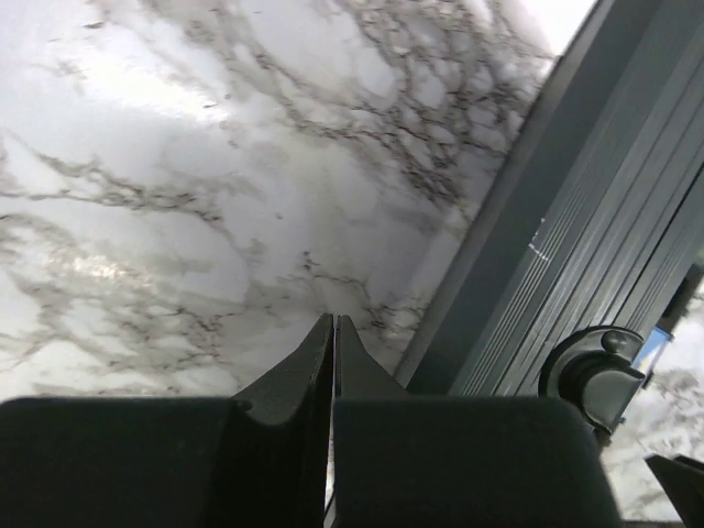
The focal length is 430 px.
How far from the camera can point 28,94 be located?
22.5 cm

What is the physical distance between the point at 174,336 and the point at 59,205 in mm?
105

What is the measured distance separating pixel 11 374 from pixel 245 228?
167mm

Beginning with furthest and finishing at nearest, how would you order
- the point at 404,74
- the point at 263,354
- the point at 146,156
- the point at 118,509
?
the point at 263,354, the point at 404,74, the point at 146,156, the point at 118,509

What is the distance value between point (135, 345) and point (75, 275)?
0.191 feet

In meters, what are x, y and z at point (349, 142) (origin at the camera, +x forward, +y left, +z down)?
(0.296, 0.004, -0.087)

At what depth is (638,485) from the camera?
567mm

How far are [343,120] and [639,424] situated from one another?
1.703 ft

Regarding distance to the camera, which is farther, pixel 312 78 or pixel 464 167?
pixel 464 167

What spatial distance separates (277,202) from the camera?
0.29 metres

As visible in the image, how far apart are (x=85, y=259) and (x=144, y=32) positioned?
0.442ft

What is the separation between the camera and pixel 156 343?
11.28 inches

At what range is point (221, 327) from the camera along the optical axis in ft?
0.98

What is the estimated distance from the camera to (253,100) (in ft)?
0.87

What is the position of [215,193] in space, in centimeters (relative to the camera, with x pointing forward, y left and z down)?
(27.3, 8.9, -4.8)

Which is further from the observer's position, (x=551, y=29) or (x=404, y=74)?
(x=551, y=29)

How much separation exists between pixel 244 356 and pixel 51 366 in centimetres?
11.9

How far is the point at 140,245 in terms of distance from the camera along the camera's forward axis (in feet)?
0.87

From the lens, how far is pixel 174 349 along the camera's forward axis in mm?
292

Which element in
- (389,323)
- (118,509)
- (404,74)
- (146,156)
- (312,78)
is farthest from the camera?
(389,323)

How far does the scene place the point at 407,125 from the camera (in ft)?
1.01

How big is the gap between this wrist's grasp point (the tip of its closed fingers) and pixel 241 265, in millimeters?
161

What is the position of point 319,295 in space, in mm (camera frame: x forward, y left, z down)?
(320, 27, 19)

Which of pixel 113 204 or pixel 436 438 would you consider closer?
pixel 436 438

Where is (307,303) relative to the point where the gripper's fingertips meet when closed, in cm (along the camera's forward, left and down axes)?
(16.9, 2.9, 0.6)

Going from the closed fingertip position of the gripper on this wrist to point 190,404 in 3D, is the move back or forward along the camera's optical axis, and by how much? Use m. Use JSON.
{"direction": "back", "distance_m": 0.116}

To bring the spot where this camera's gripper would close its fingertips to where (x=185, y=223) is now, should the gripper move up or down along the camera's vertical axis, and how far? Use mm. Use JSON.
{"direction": "up", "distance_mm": 48}
